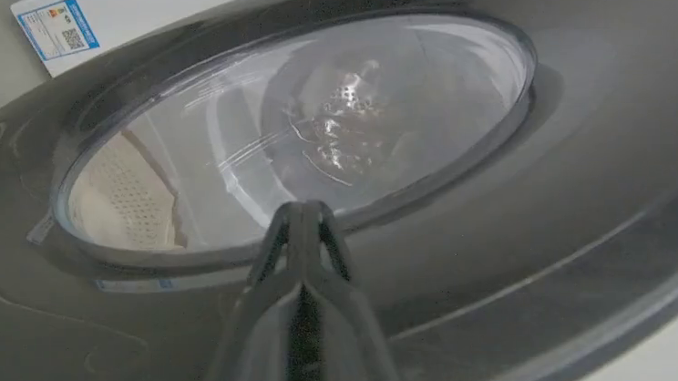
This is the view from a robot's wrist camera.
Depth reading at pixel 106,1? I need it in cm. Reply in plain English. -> From the viewpoint of this photo, pixel 106,1 is 55.6 cm away.
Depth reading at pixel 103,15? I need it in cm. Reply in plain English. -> From the viewpoint of this photo, pixel 103,15 is 56.6 cm away.
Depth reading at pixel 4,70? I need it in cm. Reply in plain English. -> From the viewpoint of this photo, pixel 4,70 is 57.0 cm away.
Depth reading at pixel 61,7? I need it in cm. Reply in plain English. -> From the viewpoint of this photo, pixel 61,7 is 57.5 cm away.
